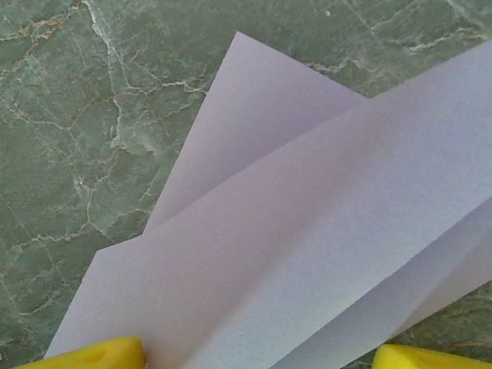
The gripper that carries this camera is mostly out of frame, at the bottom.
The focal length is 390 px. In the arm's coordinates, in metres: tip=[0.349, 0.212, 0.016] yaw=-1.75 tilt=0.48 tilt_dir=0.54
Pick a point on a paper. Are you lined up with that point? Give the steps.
Paper: pixel (226, 286)
Where the gripper would land: (263, 355)
Offset right in the image ≈ -0.009 m
Offset up in the image ≈ 0.017 m
Image right, in the arm's axes = (cos(yaw), sin(yaw)) = (cos(-1.75), sin(-1.75)) = (-0.178, -0.984)
Image up, in the arm's axes = (-sin(yaw), cos(yaw)) = (0.984, -0.178)
Move = offset right * image right + offset up * image up = -0.009 * (-0.178, -0.984) + 0.017 * (0.984, -0.178) = (0.018, 0.006) m
New position = tip + move = (0.349, 0.212) + (0.018, 0.006) = (0.367, 0.218) m
Distance to move = sqrt(0.018^2 + 0.006^2) = 0.019 m
Lined up (within 0.02 m)? 0.019 < 0.02, so yes
